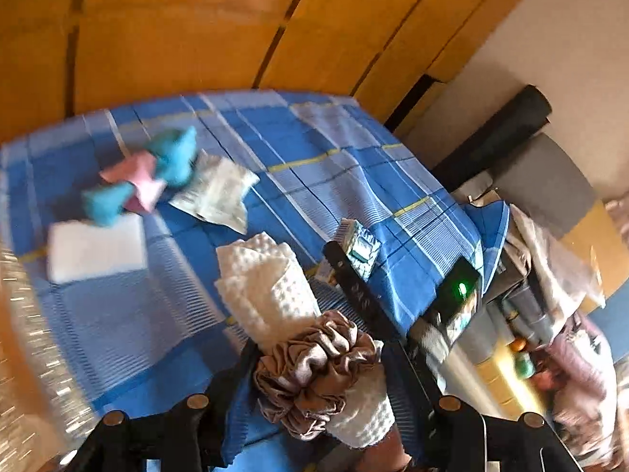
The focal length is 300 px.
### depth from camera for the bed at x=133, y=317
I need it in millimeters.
215 mm

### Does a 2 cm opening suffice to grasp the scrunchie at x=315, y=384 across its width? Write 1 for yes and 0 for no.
0

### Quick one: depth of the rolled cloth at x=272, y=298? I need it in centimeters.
10.9 cm

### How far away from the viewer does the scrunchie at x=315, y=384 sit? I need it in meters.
0.100 m

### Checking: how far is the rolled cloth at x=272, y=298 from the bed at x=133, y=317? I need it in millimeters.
183 mm

